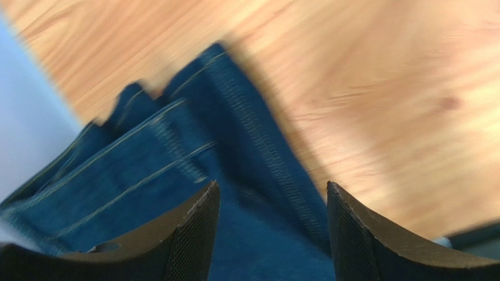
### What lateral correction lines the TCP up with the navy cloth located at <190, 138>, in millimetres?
Left: 61 millimetres

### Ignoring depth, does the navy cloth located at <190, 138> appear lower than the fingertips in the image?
No

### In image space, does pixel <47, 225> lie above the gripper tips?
No

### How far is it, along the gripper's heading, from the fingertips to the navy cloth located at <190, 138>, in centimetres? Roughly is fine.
Roughly 7 centimetres

